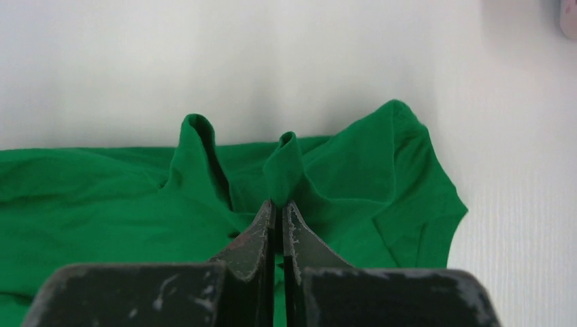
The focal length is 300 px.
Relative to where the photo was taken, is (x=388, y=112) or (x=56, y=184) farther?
(x=56, y=184)

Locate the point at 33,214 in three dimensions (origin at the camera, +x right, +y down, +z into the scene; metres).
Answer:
(-0.268, 0.052, 0.304)

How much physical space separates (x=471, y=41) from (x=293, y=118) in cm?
17.7

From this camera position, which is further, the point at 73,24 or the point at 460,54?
the point at 73,24

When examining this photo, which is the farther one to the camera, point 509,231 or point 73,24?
point 73,24

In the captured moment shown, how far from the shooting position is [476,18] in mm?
266

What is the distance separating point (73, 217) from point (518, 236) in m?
0.425

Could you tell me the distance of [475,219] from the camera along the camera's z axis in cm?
25.7

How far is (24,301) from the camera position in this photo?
1.002ft

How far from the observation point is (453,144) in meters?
0.263

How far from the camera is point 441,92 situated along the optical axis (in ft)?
0.874

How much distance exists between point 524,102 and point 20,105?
1.677 feet

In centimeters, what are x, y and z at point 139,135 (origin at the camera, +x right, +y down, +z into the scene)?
(-15.5, -3.1, 30.3)

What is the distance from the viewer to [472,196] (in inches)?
10.17

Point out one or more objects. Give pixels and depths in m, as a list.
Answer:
- shirt (102, 197): 0.295 m

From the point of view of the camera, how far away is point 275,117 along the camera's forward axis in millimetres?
285

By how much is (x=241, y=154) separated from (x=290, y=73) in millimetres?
93

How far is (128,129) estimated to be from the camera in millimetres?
304
